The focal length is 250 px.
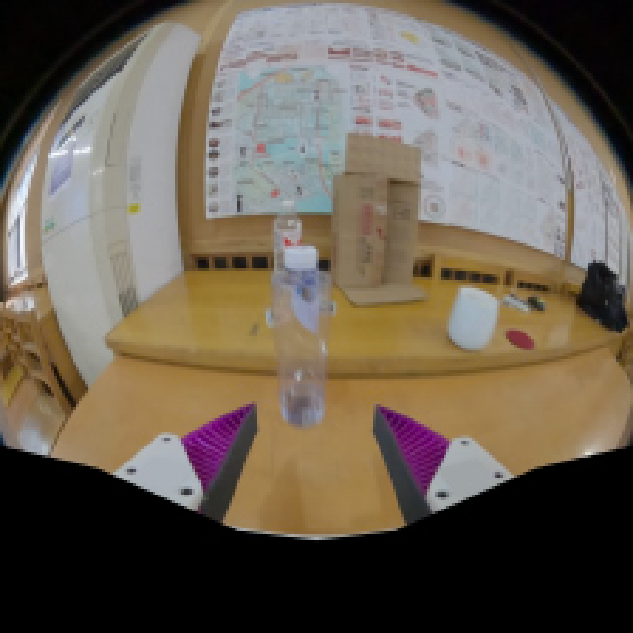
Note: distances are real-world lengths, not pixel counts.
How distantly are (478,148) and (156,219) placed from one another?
3.704 feet

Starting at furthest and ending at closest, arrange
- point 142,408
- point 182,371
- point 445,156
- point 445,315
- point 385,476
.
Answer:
point 445,156 > point 445,315 > point 182,371 > point 142,408 > point 385,476

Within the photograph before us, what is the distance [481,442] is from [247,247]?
85.5cm

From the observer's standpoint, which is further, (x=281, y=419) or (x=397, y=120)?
(x=397, y=120)

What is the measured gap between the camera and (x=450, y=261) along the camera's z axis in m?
0.78

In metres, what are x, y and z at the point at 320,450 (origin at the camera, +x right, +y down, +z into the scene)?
(0.005, 0.173, 0.284)

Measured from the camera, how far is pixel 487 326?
1.200 feet

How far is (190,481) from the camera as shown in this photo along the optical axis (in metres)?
0.07

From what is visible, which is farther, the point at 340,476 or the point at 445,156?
the point at 445,156

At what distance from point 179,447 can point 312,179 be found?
31.01 inches

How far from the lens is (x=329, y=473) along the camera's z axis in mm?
254

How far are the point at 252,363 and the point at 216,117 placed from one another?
824 millimetres

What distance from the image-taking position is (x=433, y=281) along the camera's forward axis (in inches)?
29.98

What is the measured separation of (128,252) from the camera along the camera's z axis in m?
0.49

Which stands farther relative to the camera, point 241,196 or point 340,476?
point 241,196

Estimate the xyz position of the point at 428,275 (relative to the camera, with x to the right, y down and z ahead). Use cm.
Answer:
(40.8, -14.7, 83.7)

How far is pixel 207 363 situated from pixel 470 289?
51.1 cm

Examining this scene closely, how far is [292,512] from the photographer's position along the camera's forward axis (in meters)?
0.20

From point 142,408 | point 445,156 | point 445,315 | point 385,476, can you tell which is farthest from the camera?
point 445,156

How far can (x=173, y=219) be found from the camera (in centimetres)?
68.3

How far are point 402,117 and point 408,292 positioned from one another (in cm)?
59.9

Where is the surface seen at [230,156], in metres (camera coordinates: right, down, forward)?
(-0.287, -0.527, 0.658)

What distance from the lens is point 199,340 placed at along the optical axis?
41.4 centimetres
